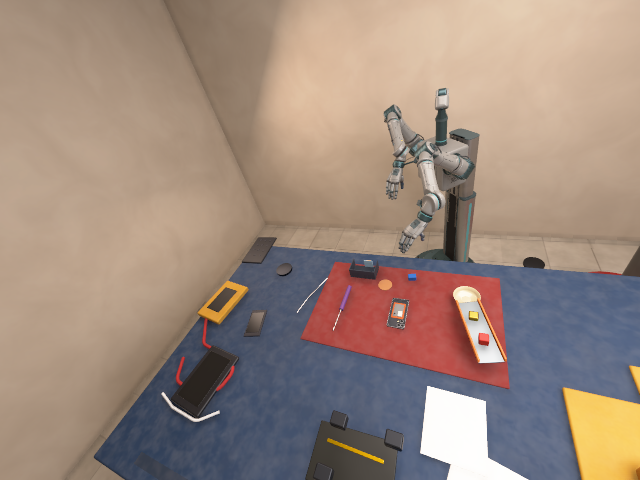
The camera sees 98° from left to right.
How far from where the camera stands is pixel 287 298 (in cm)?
155.9

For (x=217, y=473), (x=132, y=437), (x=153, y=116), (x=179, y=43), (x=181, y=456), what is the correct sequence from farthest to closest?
(x=179, y=43) → (x=153, y=116) → (x=132, y=437) → (x=181, y=456) → (x=217, y=473)

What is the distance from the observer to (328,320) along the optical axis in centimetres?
137.5

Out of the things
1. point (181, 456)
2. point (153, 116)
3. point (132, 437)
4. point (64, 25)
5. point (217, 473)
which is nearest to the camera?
point (217, 473)

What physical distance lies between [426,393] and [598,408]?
0.51m

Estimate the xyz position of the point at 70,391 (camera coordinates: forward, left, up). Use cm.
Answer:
(184.6, 164.1, -99.6)

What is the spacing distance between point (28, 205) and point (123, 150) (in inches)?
26.61

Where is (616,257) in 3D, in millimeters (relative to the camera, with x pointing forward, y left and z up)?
(2103, -2221, -131)

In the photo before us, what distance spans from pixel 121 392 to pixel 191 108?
7.922ft

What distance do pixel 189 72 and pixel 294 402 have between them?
108.77 inches

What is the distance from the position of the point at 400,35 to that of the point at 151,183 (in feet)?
6.97

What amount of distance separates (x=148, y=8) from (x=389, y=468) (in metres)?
3.19

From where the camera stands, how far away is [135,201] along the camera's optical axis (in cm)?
214.9

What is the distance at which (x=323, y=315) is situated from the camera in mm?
1404

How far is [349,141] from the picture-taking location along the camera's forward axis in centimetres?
247.3

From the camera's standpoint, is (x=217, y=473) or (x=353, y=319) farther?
(x=353, y=319)

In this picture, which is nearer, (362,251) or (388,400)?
(388,400)

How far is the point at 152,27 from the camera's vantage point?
218.5 cm

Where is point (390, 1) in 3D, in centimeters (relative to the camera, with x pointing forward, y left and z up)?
(175.9, -44.2, 149.5)

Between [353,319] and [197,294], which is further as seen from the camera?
[197,294]

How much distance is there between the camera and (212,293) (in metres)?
2.88

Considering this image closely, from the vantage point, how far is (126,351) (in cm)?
215.5

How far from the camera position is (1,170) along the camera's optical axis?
1507 millimetres
